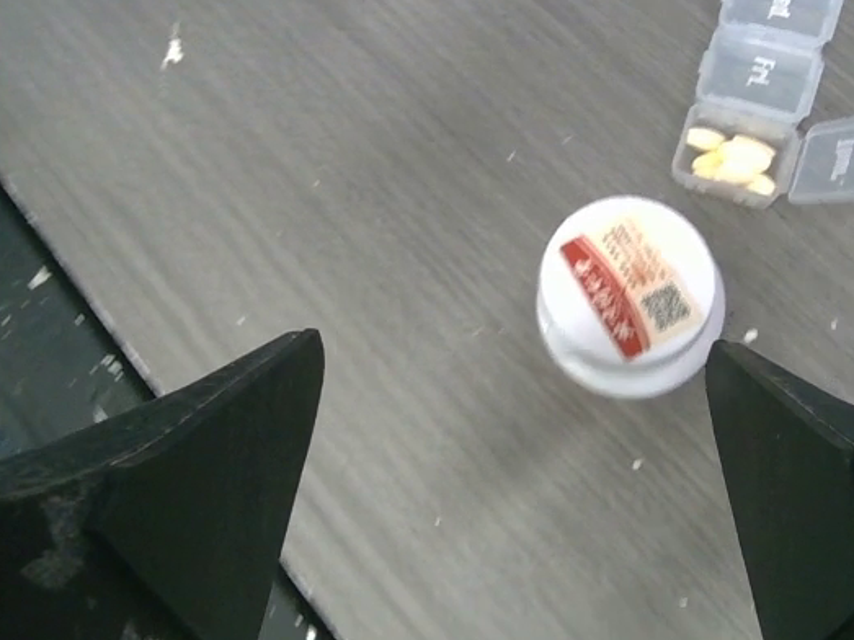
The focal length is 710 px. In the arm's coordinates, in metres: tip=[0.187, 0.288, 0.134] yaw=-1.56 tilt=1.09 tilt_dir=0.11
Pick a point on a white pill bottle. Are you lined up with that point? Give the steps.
White pill bottle: at (631, 286)
Where the gripper would land if lowered straight down: (572, 380)
Offset right in the image ≈ 0.025 m
Offset up in the image ≈ 0.015 m
Image right, in the arm's axes = (cos(yaw), sin(yaw)) = (cos(-1.56), sin(-1.56)) = (0.011, -1.000)
Image up, in the arm's axes = (-sin(yaw), cos(yaw)) = (1.000, 0.011)
Move = offset right · image right + offset up · image up = 0.025 · (0.011, -1.000) + 0.015 · (1.000, 0.011) = (0.015, -0.025) m
Goal = tip + move = (0.187, 0.288) + (0.015, -0.025) = (0.202, 0.263) m
Length of the move = √(0.015² + (-0.025)²) = 0.029 m
Lined up (within 0.02 m)? 0.029 ≥ 0.02, so no
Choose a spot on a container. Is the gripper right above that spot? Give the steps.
Container: at (760, 75)
Where the gripper would land if lowered straight down: (572, 380)
Offset right in the image ≈ 0.070 m
Offset up in the image ≈ 0.103 m
Image right, in the arm's axes = (cos(yaw), sin(yaw)) = (cos(-1.56), sin(-1.56)) = (0.011, -1.000)
Image up, in the arm's axes = (-sin(yaw), cos(yaw)) = (1.000, 0.011)
Move = offset right · image right + offset up · image up = 0.070 · (0.011, -1.000) + 0.103 · (1.000, 0.011) = (0.104, -0.069) m
Goal = tip + move = (0.187, 0.288) + (0.104, -0.069) = (0.291, 0.219) m
Length of the move = √(0.104² + (-0.069)²) = 0.125 m
Lined up (within 0.02 m)? 0.125 ≥ 0.02, so no
